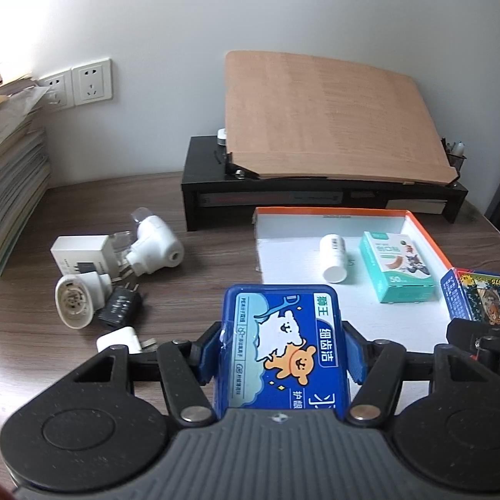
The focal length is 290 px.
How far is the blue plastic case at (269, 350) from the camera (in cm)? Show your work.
Real size ≈ 5.4 cm
Edges: (221, 350), (345, 351)
Apparent size = √((345 - 221)² + (351 - 350)²) = 124 px
Distance from the camera = focal length · real size / apparent size = 290 · 5.4 / 124 = 12.6 cm
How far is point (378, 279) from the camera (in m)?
0.319
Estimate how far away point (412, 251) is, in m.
0.345
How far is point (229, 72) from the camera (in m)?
0.382
